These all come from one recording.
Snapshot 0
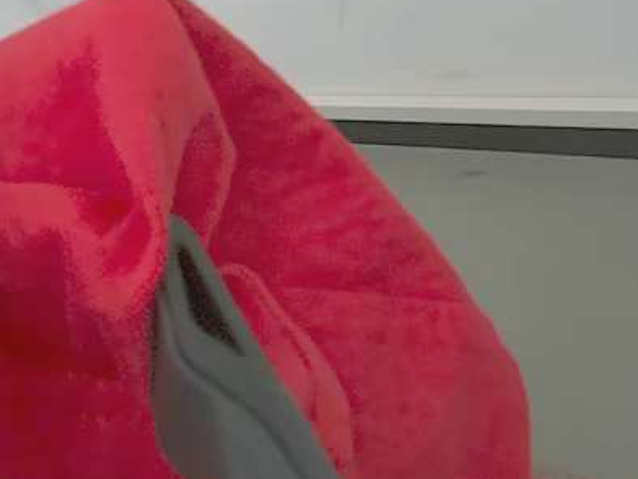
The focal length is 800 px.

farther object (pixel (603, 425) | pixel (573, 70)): pixel (573, 70)
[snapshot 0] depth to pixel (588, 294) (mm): 780
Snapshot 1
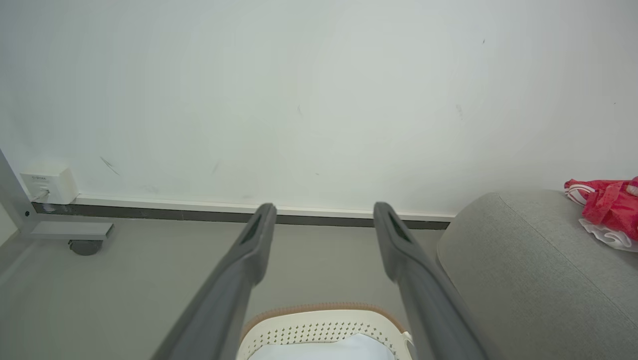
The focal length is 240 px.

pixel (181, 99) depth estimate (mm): 553
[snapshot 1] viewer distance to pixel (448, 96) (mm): 631
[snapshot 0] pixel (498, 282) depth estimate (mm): 819
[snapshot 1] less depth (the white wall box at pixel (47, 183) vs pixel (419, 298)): pixel (419, 298)
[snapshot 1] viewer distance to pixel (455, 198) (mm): 854
